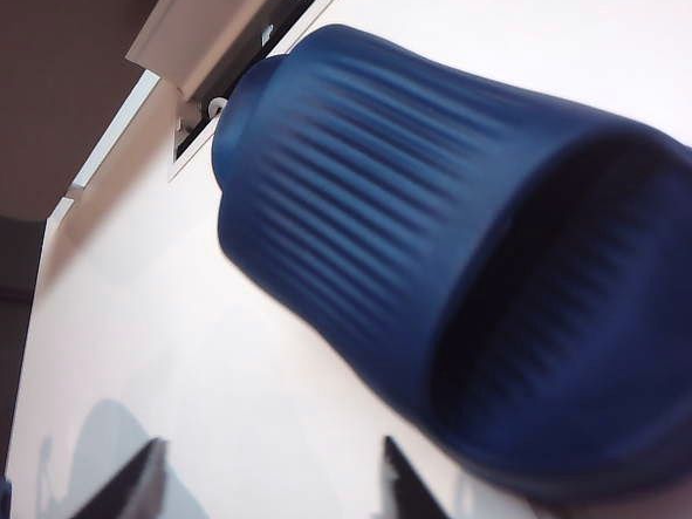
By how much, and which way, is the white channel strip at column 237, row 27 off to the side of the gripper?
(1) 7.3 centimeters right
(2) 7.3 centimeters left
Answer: (2) 7.3 centimeters left
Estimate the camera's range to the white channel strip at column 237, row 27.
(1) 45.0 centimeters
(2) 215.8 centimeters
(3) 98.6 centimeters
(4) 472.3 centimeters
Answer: (1) 45.0 centimeters
